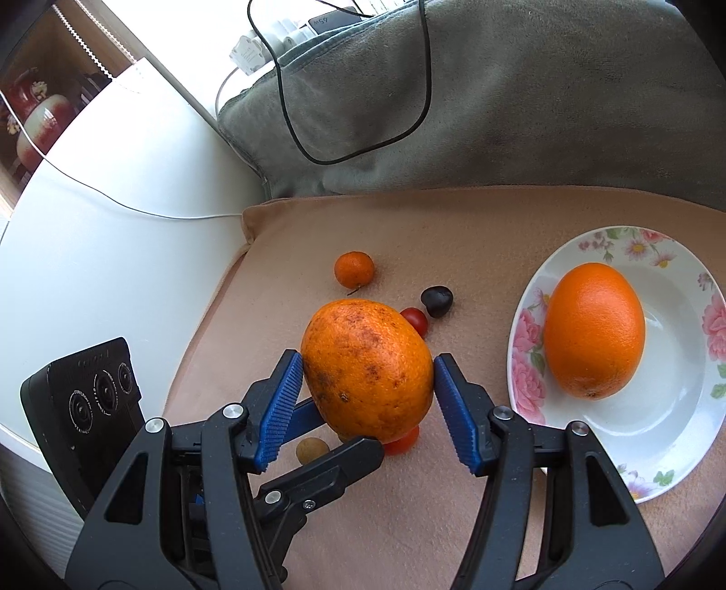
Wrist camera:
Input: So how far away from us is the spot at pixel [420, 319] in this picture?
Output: It's roughly 20.7 cm from the lens.
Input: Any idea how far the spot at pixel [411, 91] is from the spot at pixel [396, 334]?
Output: Looks like 19.5 cm.
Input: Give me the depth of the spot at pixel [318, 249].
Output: Roughly 34.1 cm.
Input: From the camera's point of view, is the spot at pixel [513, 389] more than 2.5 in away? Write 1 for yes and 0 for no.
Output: 1
